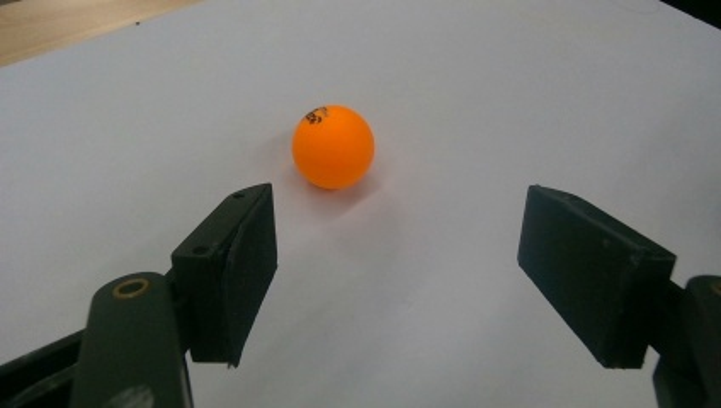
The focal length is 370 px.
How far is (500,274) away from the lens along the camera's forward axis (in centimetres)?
17.7

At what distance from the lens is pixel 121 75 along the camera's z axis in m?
0.219

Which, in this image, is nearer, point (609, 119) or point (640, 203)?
point (640, 203)

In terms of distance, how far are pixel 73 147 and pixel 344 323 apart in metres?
0.166

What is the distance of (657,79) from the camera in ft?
0.904

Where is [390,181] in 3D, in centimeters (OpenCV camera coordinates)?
(1.6, -1.3, 19.9)

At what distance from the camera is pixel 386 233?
18.2 cm

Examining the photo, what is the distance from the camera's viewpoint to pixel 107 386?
0.152ft

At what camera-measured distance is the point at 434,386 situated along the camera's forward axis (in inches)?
5.81

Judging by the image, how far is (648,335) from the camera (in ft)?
0.230

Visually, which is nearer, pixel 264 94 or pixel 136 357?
pixel 136 357

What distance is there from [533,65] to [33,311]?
32.0 centimetres

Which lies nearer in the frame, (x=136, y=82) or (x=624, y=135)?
(x=136, y=82)

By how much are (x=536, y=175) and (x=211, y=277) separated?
7.76 inches

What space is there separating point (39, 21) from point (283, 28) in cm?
17.8

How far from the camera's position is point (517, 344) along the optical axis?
16.0 cm

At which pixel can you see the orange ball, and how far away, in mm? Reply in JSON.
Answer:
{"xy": [332, 147], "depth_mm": 166}

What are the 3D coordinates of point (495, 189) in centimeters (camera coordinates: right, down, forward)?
(7.5, -0.8, 20.5)
